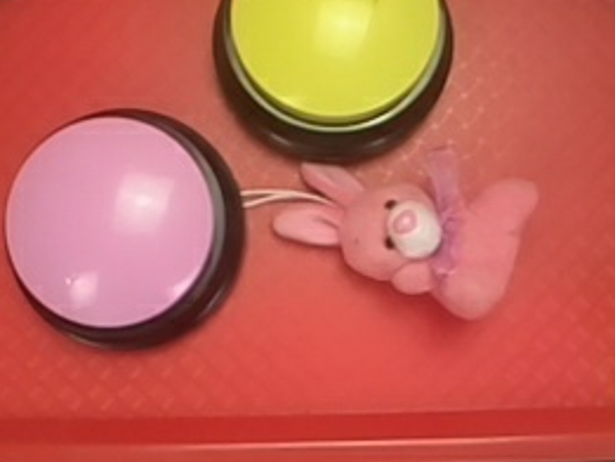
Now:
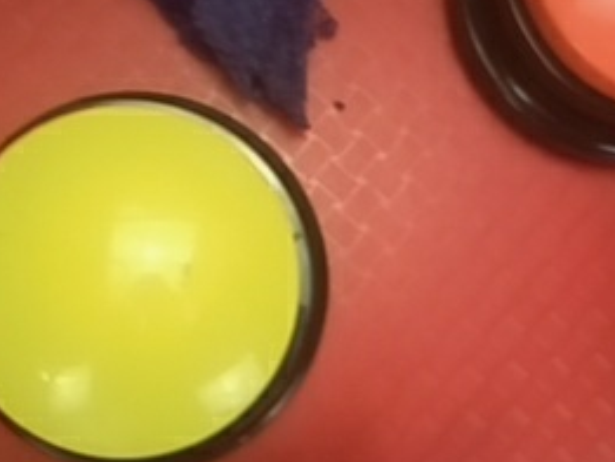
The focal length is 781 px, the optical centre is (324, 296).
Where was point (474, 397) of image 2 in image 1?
[547, 134]
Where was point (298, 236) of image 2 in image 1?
[438, 0]
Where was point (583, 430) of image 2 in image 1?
out of view
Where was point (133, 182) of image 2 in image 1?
out of view
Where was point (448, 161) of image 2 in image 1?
out of view
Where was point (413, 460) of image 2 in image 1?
[505, 173]
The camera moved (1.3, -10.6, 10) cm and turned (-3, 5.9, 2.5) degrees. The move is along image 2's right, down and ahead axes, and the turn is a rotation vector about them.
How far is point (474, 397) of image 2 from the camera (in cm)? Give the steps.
Same point in image 1: (547, 134)
Lens distortion: small
Without the rotation = (547, 134) rotated by (3, -5.9, -2.5) degrees = (456, 87)
Disparity in y = 87 − 397 = -310 px
Pixels from centre = 87 − 296 = -209 px
Depth = (focal length × move down − pixels from centre × move ahead) / disparity = (781 × (-10.6) − (-209) × 10) / (-310) = (-8278.6 − (-2090)) / (-310) = -6188.6 / (-310) = 20.0 cm
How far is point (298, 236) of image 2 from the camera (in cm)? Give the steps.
Same point in image 1: (438, 0)
Lens distortion: small
Without the rotation = (438, 0) rotated by (3, -5.9, -2.5) degrees = (344, -48)
Disparity in y = -48 − 236 = -284 px
Pixels from centre = -48 − 296 = -344 px
Depth = (focal length × move down − pixels from centre × move ahead) / disparity = (781 × (-10.6) − (-344) × 10) / (-284) = (-8278.6 − (-3440)) / (-284) = -4838.6 / (-284) = 17.0 cm
